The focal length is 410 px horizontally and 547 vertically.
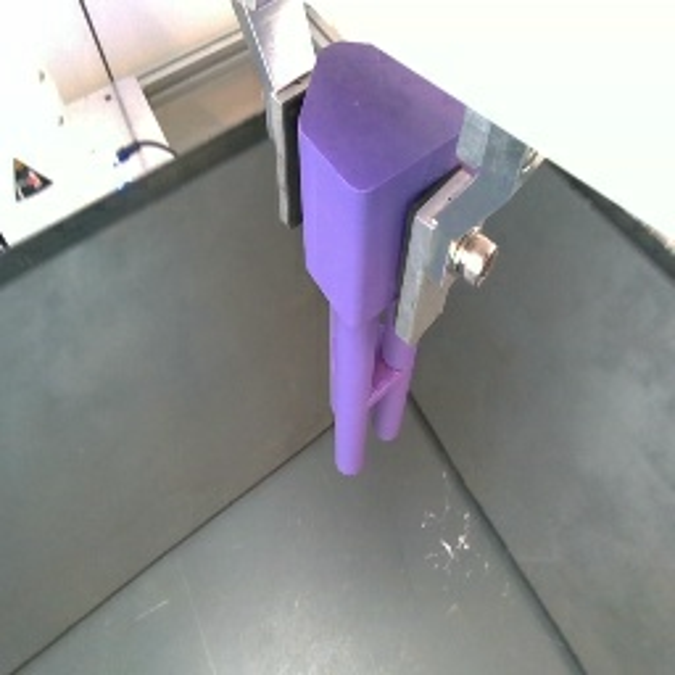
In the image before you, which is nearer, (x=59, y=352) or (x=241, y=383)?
(x=59, y=352)

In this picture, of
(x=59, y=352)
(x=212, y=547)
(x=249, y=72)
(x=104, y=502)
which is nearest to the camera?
(x=59, y=352)

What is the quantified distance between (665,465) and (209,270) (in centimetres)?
36.1

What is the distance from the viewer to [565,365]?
1.090ft

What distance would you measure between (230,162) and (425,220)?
258 mm

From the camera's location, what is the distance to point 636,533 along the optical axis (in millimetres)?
300

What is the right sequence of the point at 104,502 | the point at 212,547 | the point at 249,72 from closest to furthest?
the point at 104,502, the point at 212,547, the point at 249,72

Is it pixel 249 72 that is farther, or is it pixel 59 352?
pixel 249 72

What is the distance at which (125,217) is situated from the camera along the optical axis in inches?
12.54

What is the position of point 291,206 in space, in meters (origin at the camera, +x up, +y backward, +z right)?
(0.037, -0.152, -0.014)

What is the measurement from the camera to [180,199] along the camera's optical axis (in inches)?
12.97

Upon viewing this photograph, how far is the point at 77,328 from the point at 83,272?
3.2cm

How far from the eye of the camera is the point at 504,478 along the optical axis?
0.36 m

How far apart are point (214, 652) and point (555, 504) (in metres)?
0.29

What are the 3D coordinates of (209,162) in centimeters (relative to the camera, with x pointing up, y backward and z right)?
(11.2, -34.4, -10.0)

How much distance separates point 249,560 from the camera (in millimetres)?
369

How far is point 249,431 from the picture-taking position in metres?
0.38

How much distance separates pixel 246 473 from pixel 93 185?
0.30 meters

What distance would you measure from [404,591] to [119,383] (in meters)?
0.27

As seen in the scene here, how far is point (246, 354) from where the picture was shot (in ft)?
1.21

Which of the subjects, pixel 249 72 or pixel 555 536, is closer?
pixel 555 536

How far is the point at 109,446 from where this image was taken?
0.34m

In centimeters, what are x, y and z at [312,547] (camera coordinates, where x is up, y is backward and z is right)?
(-14.0, -37.2, -1.5)
